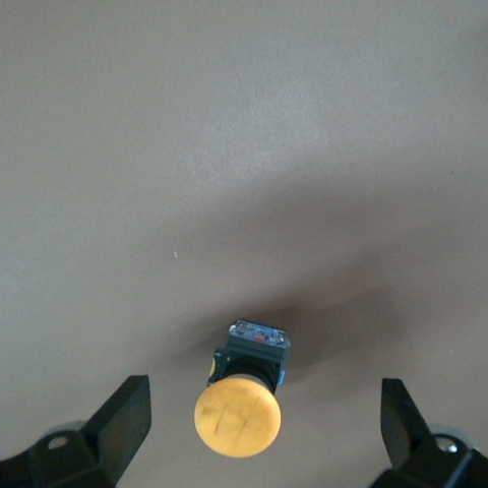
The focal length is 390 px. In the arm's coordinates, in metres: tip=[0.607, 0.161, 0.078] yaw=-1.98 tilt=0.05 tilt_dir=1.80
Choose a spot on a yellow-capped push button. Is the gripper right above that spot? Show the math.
Yellow-capped push button: at (241, 412)
Going straight down, the gripper lands at: (280, 331)
Error right in the picture ≈ -0.013 m
Error up in the picture ≈ -0.015 m
Picture right, in the arm's axes = (cos(yaw), sin(yaw)) = (cos(-1.98), sin(-1.98)) = (-0.398, -0.917)
Picture up, in the arm's axes = (-sin(yaw), cos(yaw)) = (0.917, -0.398)
Move = error right · picture right + error up · picture up = -0.013 · (-0.398, -0.917) + (-0.015) · (0.917, -0.398) = (-0.009, 0.018) m
Target = tip + move = (0.607, 0.161) + (-0.009, 0.018) = (0.598, 0.179) m
Distance to move = √((-0.009)² + 0.018²) = 0.02012 m
Lined up (within 0.02 m)? 0.02012 ≥ 0.02, so no
